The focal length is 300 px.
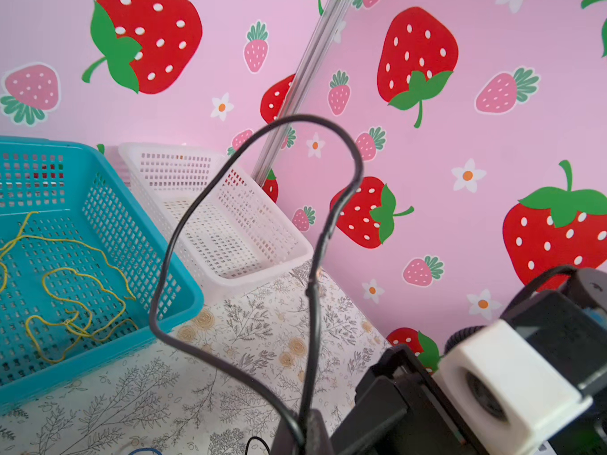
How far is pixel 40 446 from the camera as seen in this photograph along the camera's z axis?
0.29 metres

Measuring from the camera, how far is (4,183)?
437 mm

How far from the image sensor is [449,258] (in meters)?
0.67

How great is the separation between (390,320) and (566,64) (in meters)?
0.58

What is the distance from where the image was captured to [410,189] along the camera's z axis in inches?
27.63

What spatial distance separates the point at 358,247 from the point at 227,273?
36.3 cm

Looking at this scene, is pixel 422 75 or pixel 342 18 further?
pixel 342 18

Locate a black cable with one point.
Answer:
(164, 270)

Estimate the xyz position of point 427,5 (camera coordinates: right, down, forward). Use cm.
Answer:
(25.3, -41.8, 65.0)

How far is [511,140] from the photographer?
582mm

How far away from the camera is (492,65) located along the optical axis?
0.59 m

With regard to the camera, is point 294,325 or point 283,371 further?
point 294,325

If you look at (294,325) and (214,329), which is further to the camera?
(294,325)

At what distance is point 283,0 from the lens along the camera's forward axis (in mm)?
678

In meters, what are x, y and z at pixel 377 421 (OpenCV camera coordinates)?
(0.037, 0.093, 0.145)

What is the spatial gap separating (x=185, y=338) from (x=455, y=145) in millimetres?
621

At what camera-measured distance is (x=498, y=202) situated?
0.60m

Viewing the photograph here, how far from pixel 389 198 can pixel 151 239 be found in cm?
53.1
